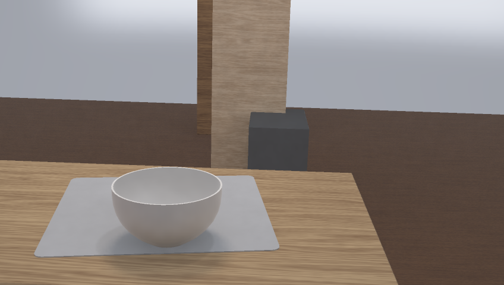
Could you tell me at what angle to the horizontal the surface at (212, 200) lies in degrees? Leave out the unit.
89

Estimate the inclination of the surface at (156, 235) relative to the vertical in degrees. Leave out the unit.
30

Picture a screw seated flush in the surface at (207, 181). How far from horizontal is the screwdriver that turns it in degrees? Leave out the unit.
4

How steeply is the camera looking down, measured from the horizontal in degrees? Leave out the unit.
16

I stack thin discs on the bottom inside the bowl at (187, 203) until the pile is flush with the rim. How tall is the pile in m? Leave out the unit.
0.09

